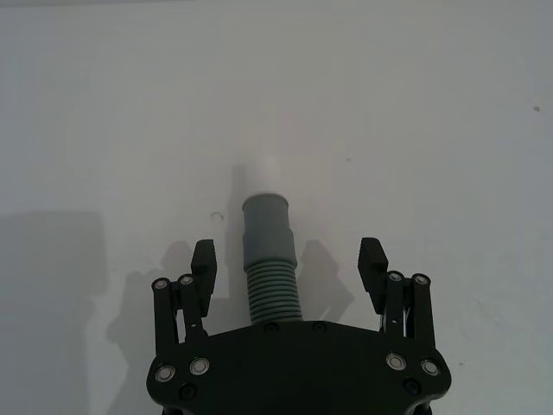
farther from camera (the point at [273, 367] vs the ribbed stretch at [275, 295]) - The ribbed stretch at [275, 295]
farther from camera (the point at [424, 182] vs the point at [168, 332]) - The point at [424, 182]
farther from camera (the point at [467, 188] vs the point at [276, 402]) - The point at [467, 188]
the point at [378, 184] depth value - 21.6 centimetres
sensor-to-point at [270, 139] distance - 21.9 centimetres
